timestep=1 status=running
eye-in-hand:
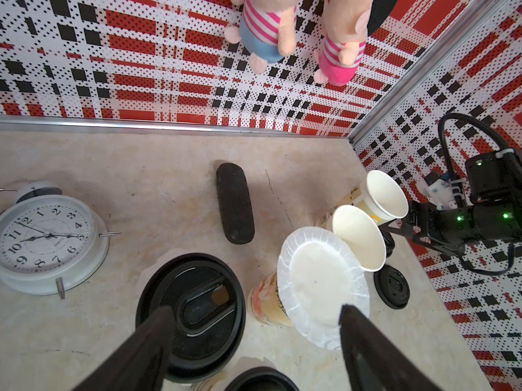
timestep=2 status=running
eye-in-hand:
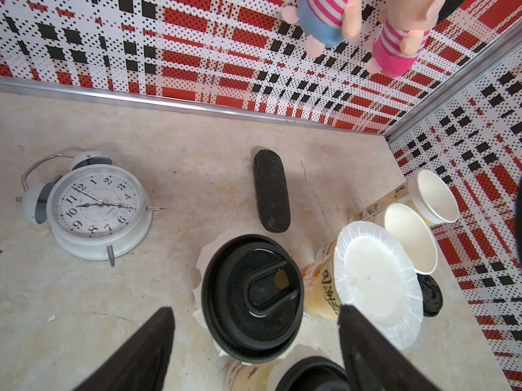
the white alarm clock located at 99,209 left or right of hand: left
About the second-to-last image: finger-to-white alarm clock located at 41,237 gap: 31.6 cm
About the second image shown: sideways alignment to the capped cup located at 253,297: 0.2 cm to the left
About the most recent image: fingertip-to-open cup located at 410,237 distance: 32.3 cm
